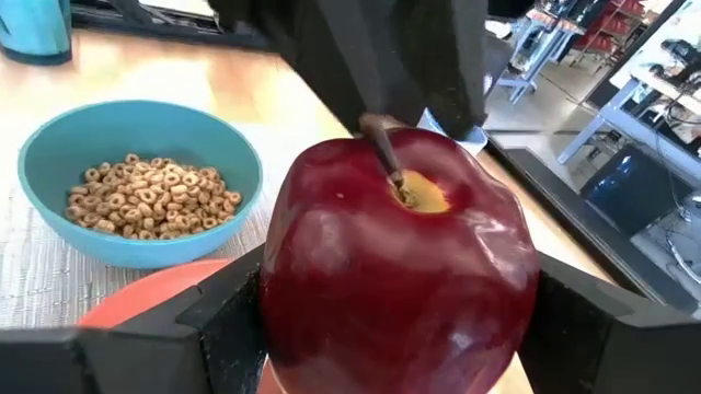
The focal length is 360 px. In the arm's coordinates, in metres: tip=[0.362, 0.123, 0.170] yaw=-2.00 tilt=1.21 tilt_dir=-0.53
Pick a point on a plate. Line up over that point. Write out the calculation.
Plate: at (144, 296)
Spot straight below the gripper: (383, 255)
Offset right in the image ≈ -0.109 m
Offset up in the image ≈ 0.061 m, after correcting for the viewing angle (in raw pixels, the point is below the landing spot)
Image right, in the arm's axes = (cos(yaw), sin(yaw)) = (cos(-2.00), sin(-2.00)) = (-0.416, -0.909)
Image up, in the arm's axes = (-sin(yaw), cos(yaw)) = (0.909, -0.416)
Move = offset right × image right + offset up × image up = -0.109 × (-0.416, -0.909) + 0.061 × (0.909, -0.416) = (0.101, 0.074) m
Target = tip + move = (0.362, 0.123) + (0.101, 0.074) = (0.463, 0.197) m
Length of the move = √(0.101² + 0.074²) = 0.125 m
Lined up before moving (within 0.02 m)? 0.125 ≥ 0.02, so no
